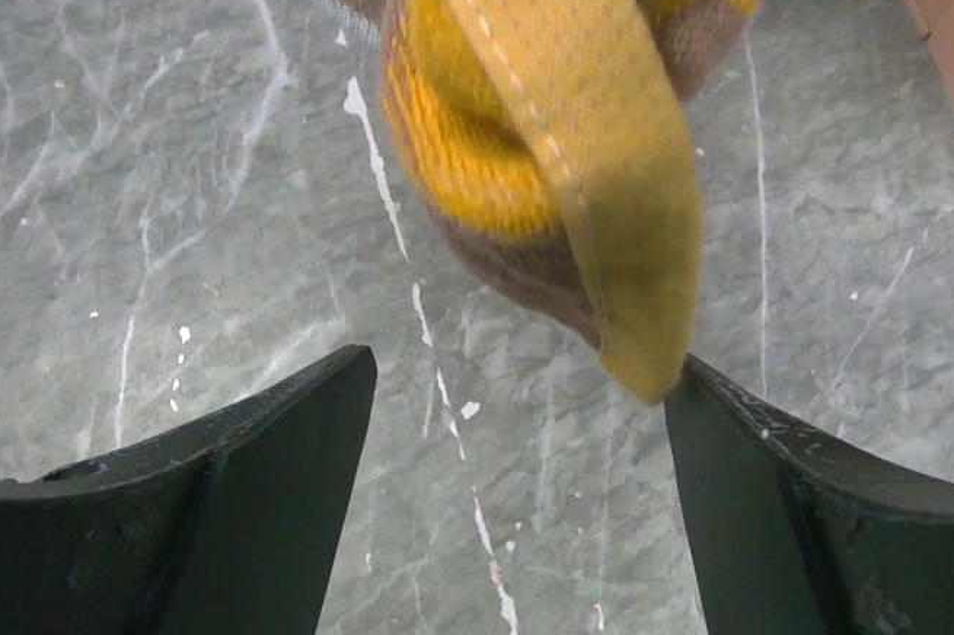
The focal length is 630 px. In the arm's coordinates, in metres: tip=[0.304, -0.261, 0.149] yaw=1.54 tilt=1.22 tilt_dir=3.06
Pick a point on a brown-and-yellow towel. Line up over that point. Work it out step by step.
Brown-and-yellow towel: pixel (552, 140)
Where the gripper would land: (515, 363)
Error right in the image ≈ -0.004 m
Error up in the image ≈ 0.006 m
Image right, in the arm's axes = (cos(yaw), sin(yaw)) = (cos(1.54), sin(1.54)) = (0.031, 1.000)
Image up, in the arm's axes = (-sin(yaw), cos(yaw)) = (-1.000, 0.031)
Move = error right × image right + error up × image up = -0.004 × (0.031, 1.000) + 0.006 × (-1.000, 0.031) = (-0.006, -0.004) m
Target = tip + move = (0.304, -0.261) + (-0.006, -0.004) = (0.298, -0.265) m
Distance to move = √((-0.006)² + (-0.004)²) = 0.007 m
Lined up before the move (within 0.02 m)? 0.007 < 0.02, so yes
